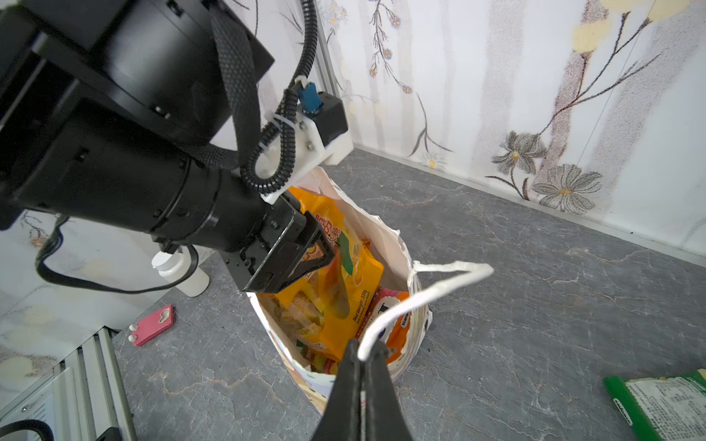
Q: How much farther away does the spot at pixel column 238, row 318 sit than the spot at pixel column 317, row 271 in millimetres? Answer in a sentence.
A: Taking the spot at pixel column 317, row 271 as the reference, the spot at pixel column 238, row 318 is farther away by 208 mm.
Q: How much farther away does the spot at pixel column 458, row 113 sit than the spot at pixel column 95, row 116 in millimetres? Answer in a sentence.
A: Taking the spot at pixel column 95, row 116 as the reference, the spot at pixel column 458, row 113 is farther away by 428 mm.
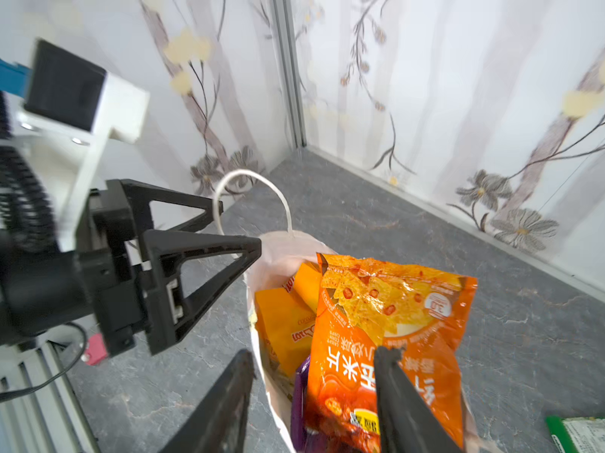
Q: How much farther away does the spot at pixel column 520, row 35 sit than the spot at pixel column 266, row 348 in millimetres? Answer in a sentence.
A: Taking the spot at pixel column 266, row 348 as the reference, the spot at pixel column 520, row 35 is farther away by 69 mm.
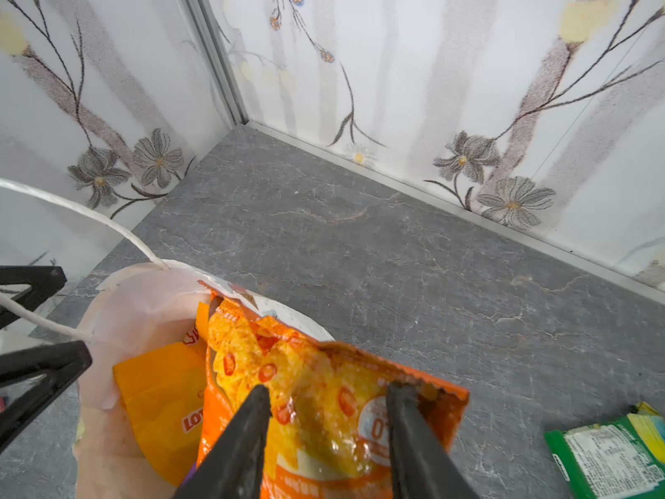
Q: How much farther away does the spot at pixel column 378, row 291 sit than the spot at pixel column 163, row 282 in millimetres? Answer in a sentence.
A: Taking the spot at pixel column 163, row 282 as the reference, the spot at pixel column 378, row 291 is farther away by 224 mm.
